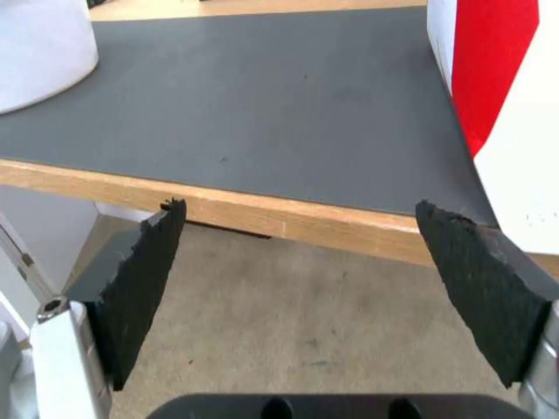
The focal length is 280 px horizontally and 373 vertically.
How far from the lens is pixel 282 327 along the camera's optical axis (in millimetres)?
1002

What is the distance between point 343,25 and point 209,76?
21.7cm

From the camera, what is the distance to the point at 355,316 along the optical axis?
3.285ft

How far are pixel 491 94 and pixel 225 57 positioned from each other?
1.114ft

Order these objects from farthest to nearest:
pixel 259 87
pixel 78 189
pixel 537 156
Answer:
pixel 259 87, pixel 78 189, pixel 537 156

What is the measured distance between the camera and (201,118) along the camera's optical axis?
312mm

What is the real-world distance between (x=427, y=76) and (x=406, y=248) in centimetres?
18.1

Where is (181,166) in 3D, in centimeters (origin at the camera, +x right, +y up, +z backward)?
(-9.1, 2.9, -26.1)

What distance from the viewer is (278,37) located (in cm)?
44.0

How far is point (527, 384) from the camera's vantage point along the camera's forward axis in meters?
0.078

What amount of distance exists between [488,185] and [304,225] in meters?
0.123

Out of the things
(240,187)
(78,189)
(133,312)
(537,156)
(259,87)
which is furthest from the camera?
(259,87)

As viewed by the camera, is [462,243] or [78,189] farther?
[78,189]

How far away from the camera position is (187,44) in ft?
1.549

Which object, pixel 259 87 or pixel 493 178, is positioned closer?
pixel 493 178

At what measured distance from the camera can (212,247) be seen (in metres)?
1.270

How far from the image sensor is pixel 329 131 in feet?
0.868

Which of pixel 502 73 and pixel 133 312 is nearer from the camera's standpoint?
pixel 133 312

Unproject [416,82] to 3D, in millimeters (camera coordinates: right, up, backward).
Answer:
(144, 100, -299)

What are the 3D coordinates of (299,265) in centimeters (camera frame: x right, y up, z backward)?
(7.5, -17.8, -115.9)

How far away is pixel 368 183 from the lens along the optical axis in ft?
0.710

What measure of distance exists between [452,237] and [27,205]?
135.5 cm

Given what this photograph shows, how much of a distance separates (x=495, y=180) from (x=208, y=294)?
1.062 m
